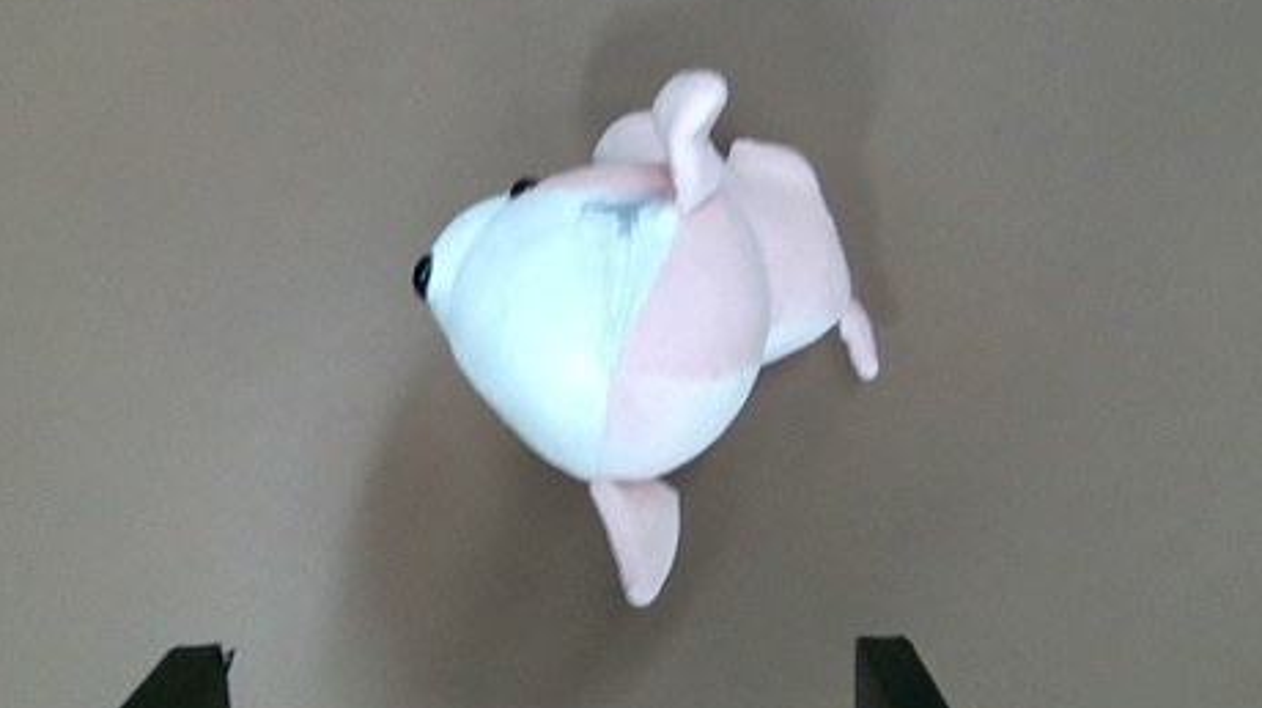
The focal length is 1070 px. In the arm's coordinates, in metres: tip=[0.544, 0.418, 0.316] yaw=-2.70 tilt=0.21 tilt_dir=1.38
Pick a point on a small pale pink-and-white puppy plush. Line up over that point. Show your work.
Small pale pink-and-white puppy plush: at (615, 295)
Where the gripper would land: (635, 330)
Gap right in the image: about -0.006 m
Gap up in the image: about 0.008 m
Image right, in the arm's axes = (cos(yaw), sin(yaw)) = (cos(-2.70), sin(-2.70)) = (-0.904, -0.427)
Image up, in the arm's axes = (-sin(yaw), cos(yaw)) = (0.427, -0.904)
Move = gap right * image right + gap up * image up = -0.006 * (-0.904, -0.427) + 0.008 * (0.427, -0.904) = (0.009, -0.005) m
New position = tip + move = (0.544, 0.418) + (0.009, -0.005) = (0.553, 0.413) m
Distance to move = sqrt(0.009^2 + (-0.005)^2) = 0.010 m
Lined up before moving (within 0.02 m)? 0.010 < 0.02, so yes
